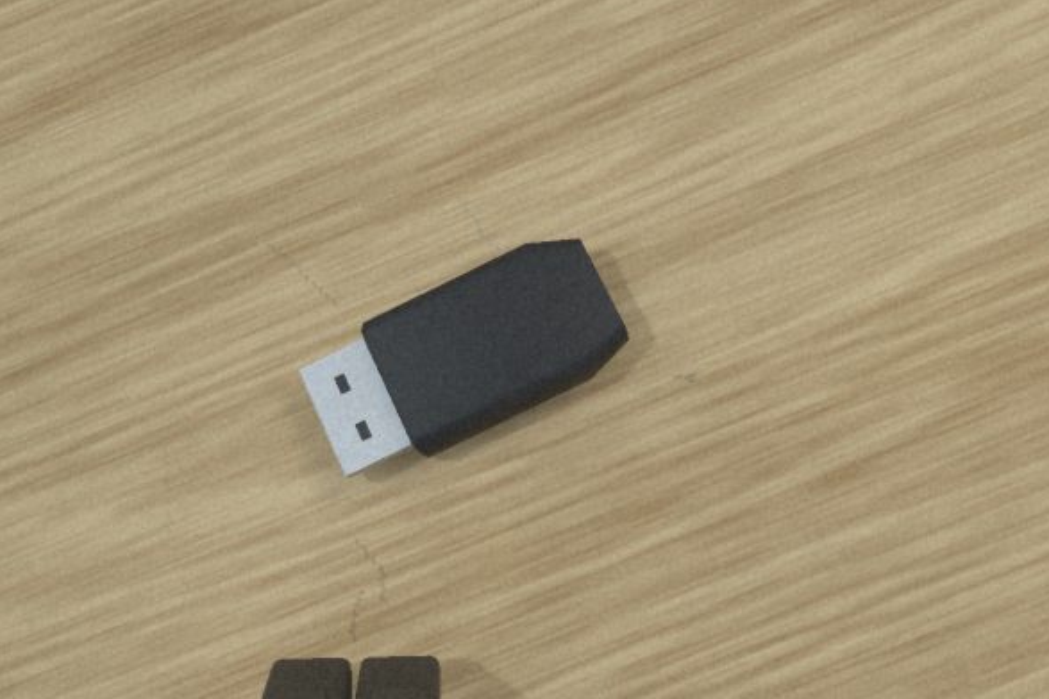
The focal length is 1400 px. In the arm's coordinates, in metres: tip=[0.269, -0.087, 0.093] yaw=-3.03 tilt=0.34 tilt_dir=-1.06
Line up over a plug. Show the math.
Plug: pixel (467, 356)
Going straight down, the gripper lands at: (368, 687)
Error right in the image ≈ 0.013 m
Error up in the image ≈ 0.038 m
Image right, in the arm's axes = (cos(yaw), sin(yaw)) = (cos(-3.03), sin(-3.03)) = (-0.994, -0.111)
Image up, in the arm's axes = (-sin(yaw), cos(yaw)) = (0.111, -0.994)
Move = error right × image right + error up × image up = 0.013 × (-0.994, -0.111) + 0.038 × (0.111, -0.994) = (-0.009, -0.039) m
Goal = tip + move = (0.269, -0.087) + (-0.009, -0.039) = (0.260, -0.126) m
Length of the move = √((-0.009)² + (-0.039)²) = 0.040 m
Lined up before the move (within 0.02 m)? 0.040 ≥ 0.02, so no
